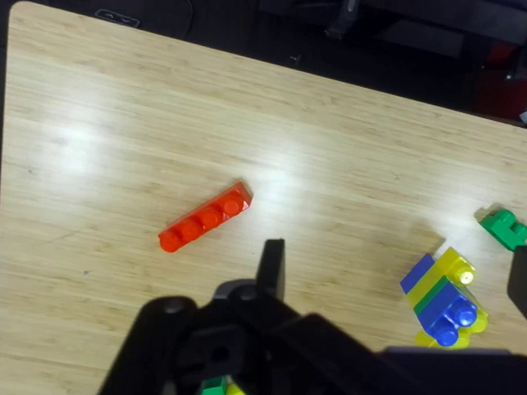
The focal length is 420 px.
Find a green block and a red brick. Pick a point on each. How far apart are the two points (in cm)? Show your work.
Green block: at (500, 228), depth ≈ 59.5 cm
Red brick: at (204, 217), depth ≈ 54.7 cm
Offset across the image ≈ 40.9 cm
Depth offset = 59.5 - 54.7 = 4.8 cm
Straight-line distance = √(offset across the image² + depth offset²) = √(40.9² + 4.8²) = 41.2 cm
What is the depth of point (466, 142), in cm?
59.1
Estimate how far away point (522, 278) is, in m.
0.15
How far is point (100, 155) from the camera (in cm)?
57.6
